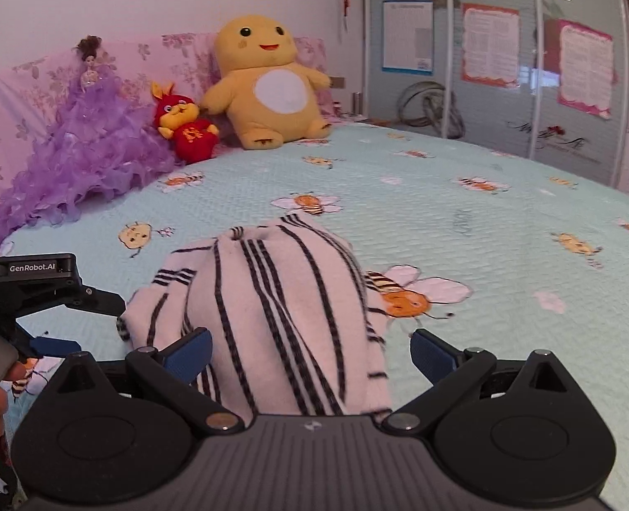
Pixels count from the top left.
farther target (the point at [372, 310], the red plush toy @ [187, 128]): red plush toy @ [187, 128]
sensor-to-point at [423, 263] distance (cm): 43
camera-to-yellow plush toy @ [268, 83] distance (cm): 103
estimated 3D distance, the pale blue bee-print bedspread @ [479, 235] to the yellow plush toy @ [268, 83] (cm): 94
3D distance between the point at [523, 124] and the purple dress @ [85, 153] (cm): 236
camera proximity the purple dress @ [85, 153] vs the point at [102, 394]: point at [102, 394]
